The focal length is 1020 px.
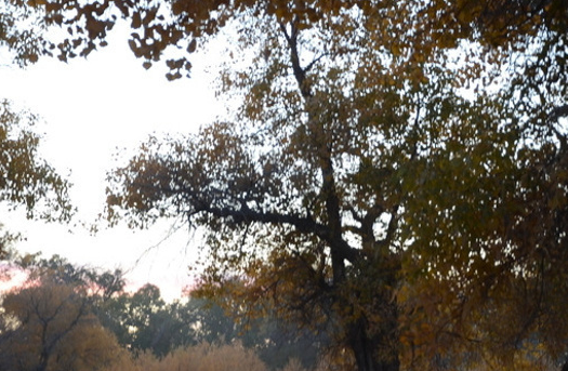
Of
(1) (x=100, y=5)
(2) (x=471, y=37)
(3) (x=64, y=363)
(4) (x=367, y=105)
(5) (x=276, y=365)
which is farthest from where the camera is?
(5) (x=276, y=365)

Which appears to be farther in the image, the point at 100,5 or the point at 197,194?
the point at 197,194

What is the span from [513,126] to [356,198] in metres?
8.50

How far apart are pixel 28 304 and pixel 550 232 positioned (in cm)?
3856

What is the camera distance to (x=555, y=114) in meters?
6.72

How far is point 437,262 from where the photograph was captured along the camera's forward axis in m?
10.2

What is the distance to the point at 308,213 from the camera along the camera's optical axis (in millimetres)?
17370

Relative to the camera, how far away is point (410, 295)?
13470 mm

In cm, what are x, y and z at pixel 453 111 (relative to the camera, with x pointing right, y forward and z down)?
(237, 1418, -103)

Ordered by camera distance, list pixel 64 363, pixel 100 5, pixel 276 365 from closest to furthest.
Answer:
pixel 100 5, pixel 64 363, pixel 276 365

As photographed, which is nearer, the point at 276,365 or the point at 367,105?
the point at 367,105

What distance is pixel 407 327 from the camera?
14.9 m

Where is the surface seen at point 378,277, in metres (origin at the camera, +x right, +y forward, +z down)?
(1.50, 16.24, 1.47)

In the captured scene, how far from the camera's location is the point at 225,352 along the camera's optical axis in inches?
2026

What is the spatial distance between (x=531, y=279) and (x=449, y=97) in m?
5.32

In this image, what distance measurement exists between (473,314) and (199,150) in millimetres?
8230

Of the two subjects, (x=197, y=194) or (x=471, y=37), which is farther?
(x=197, y=194)

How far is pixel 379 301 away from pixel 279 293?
219 centimetres

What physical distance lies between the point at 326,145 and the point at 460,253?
7383 mm

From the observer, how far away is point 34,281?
46296mm

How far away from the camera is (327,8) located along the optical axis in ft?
20.5

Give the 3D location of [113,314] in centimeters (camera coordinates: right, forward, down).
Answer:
(-1295, 7802, 977)

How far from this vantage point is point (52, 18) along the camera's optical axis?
5998mm
